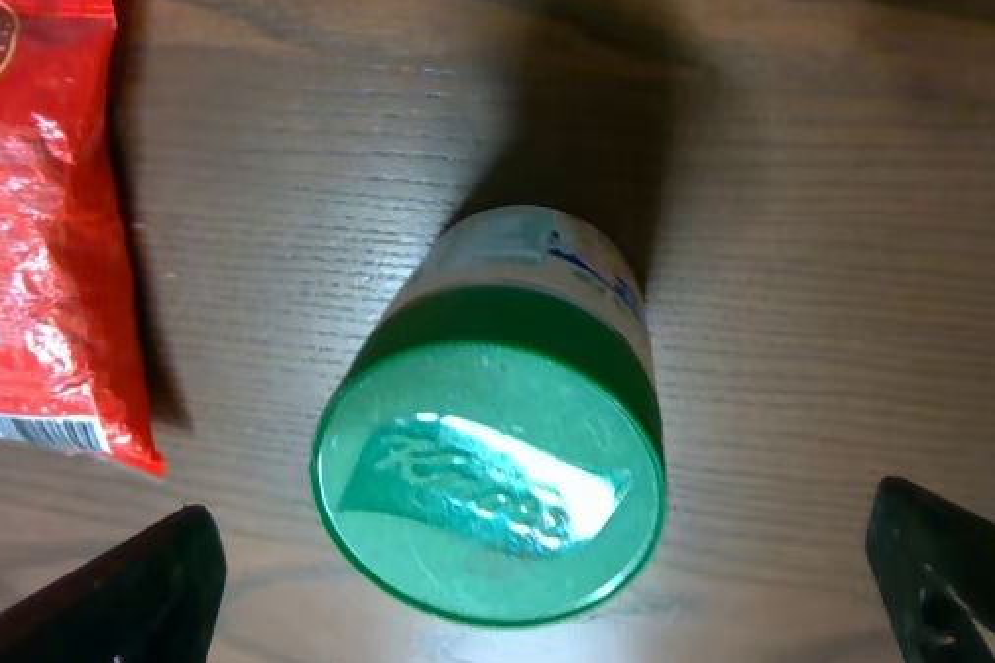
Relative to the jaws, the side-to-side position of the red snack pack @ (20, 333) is 5.6 in left.
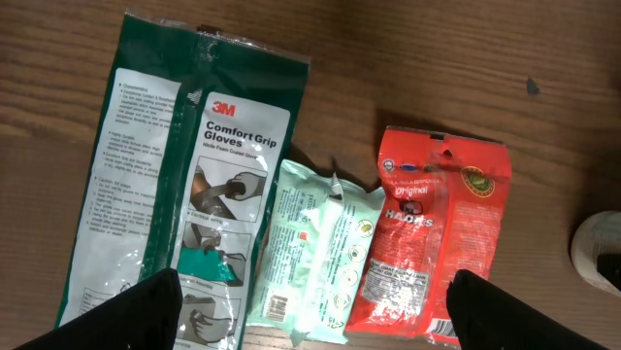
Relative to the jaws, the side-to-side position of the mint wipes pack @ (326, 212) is 0.4 in right.
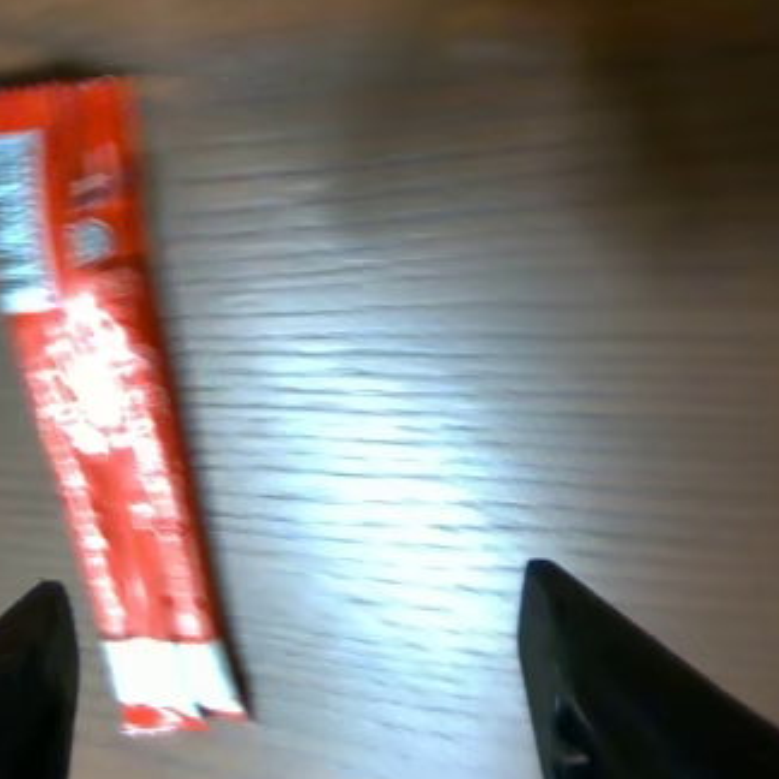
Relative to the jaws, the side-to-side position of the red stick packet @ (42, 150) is 1.7 in left.
